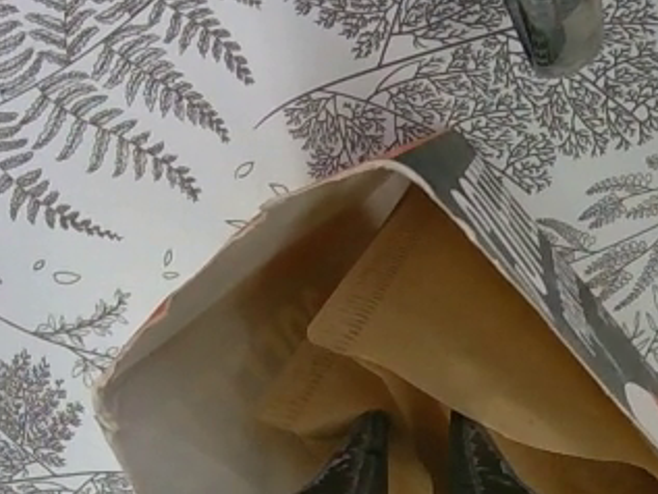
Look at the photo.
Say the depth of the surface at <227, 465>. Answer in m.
0.146

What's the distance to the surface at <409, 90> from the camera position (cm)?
23.2

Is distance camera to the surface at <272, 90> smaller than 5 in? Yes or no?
No

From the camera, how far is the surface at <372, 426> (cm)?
13.7

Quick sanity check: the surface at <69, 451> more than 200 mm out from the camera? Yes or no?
Yes

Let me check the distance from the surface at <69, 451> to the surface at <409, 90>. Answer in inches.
6.3

